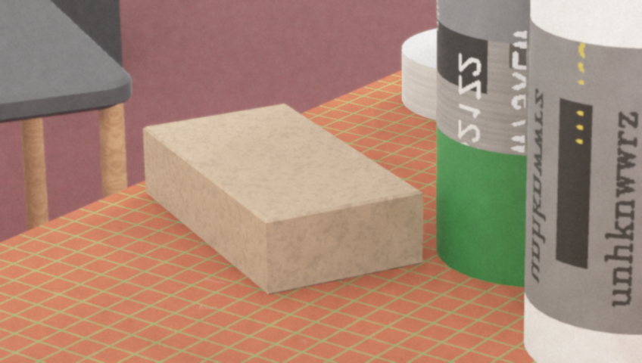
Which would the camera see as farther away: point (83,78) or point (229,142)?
point (83,78)
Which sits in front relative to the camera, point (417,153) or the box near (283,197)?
the box near (283,197)
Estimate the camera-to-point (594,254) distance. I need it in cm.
54.6 centimetres
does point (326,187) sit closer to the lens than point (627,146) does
no
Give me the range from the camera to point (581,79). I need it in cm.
53.3 centimetres
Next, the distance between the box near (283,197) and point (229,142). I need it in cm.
5.2 centimetres
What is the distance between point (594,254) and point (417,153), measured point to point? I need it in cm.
18.7 centimetres
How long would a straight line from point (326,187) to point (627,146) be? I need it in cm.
12.3 centimetres
